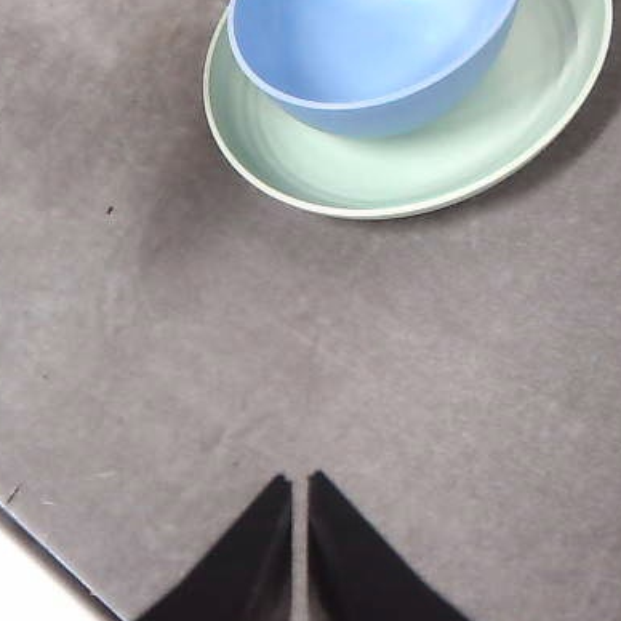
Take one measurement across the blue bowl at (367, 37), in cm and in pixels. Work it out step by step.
Physical span ≈ 12.3 cm
Opposite edges: (229, 40), (503, 40)
Span in the image = 503 - 229 = 274 px
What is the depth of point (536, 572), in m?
0.27
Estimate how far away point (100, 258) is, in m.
0.39
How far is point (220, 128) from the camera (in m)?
0.36
